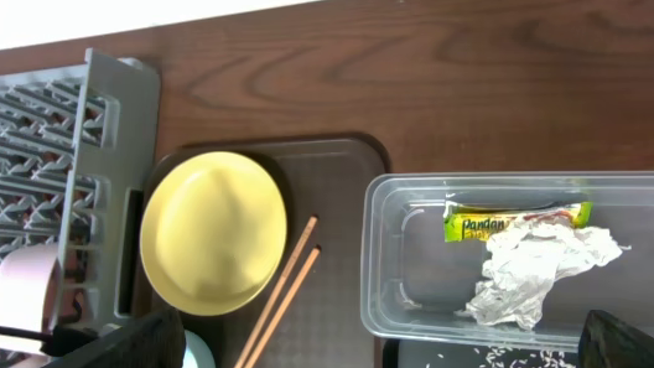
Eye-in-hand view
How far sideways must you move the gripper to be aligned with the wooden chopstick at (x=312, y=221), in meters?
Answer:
left 0.074
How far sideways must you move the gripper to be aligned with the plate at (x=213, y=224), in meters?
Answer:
left 0.197
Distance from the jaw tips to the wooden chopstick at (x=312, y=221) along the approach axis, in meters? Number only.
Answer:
0.328
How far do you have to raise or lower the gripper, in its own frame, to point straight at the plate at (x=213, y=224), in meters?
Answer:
down 0.159
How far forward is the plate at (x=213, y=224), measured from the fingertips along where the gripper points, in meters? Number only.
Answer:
0.348
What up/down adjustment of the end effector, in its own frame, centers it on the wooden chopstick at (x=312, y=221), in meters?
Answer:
down 0.142
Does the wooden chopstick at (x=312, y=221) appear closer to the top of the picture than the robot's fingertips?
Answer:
yes
